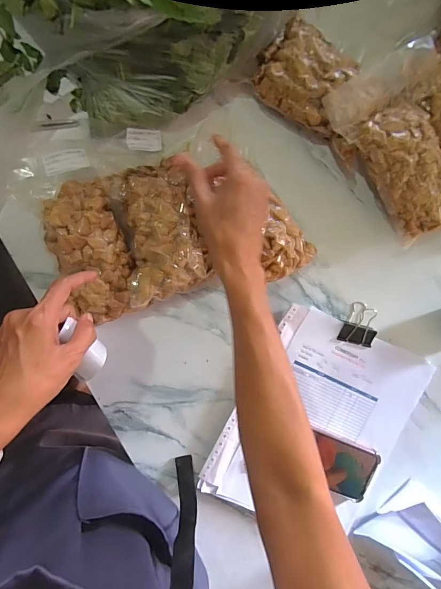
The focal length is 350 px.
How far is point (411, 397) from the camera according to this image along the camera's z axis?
52.1 cm

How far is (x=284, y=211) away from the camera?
42.7cm

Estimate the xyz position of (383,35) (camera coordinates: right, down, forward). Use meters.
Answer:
(0.205, -0.326, 0.447)

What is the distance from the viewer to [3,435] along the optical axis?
271 millimetres

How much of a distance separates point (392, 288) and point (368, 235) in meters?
0.09

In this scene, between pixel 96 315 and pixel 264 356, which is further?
pixel 96 315

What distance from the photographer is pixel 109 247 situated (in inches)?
16.30

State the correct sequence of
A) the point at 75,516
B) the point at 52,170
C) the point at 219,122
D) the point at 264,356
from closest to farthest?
1. the point at 264,356
2. the point at 75,516
3. the point at 52,170
4. the point at 219,122

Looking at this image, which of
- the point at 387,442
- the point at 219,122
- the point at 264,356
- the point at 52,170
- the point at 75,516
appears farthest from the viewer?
the point at 387,442

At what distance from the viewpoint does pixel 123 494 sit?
1.438 feet

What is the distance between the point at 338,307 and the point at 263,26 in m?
0.37

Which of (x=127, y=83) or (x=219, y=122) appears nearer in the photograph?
(x=127, y=83)

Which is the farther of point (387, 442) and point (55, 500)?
point (387, 442)

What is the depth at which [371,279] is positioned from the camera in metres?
0.51

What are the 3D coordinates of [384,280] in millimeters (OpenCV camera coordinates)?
(235, -20, 510)

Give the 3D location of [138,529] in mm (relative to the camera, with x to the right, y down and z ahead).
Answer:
(-94, 268, 404)

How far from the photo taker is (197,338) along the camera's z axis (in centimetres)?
49.7

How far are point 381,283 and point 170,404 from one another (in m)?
0.35

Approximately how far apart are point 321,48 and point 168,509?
60.1cm

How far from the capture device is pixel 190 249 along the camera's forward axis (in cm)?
41.9

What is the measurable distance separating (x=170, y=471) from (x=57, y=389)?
27.5 centimetres

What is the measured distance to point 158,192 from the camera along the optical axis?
0.41 metres

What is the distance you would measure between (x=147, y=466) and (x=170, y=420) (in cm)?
7.5
